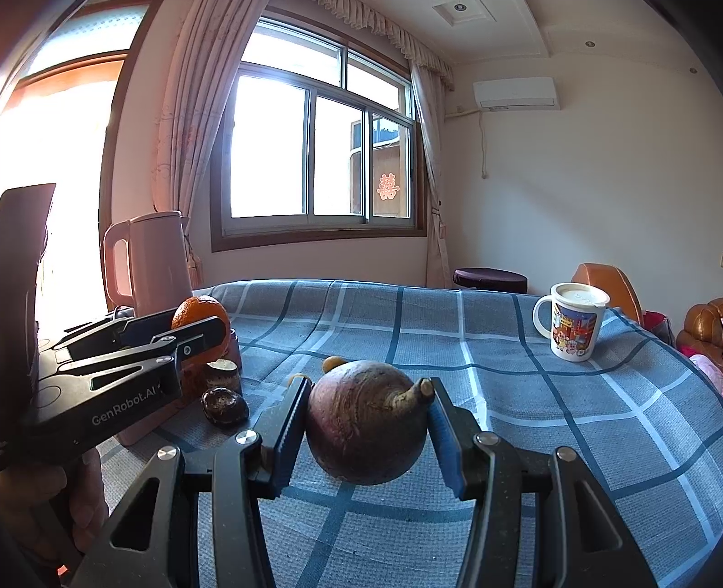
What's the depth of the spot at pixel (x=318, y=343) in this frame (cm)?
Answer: 39.7 cm
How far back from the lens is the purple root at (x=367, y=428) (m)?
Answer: 0.085 m
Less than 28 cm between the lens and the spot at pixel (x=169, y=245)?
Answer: No
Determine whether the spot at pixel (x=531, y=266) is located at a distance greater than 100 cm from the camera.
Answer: Yes
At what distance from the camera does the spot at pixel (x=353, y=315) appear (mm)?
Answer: 472 mm
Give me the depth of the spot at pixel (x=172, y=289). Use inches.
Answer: 17.7 in
